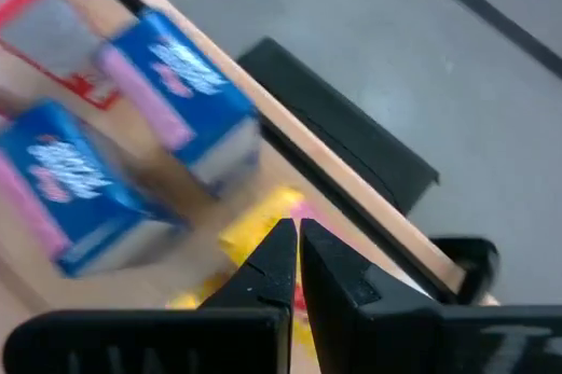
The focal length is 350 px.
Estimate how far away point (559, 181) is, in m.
1.165
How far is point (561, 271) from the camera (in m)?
1.108
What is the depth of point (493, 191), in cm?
115.7
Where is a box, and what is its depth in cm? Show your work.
Location: (197, 110)
Opposite edges: (153, 131), (217, 70)
Apparent span = √((217 - 153)² + (131 - 70)²) = 88 px
True span ≈ 3.9 cm
Distance = focal length × true span / apparent span = 350 × 3.9 / 88 = 15.5 cm
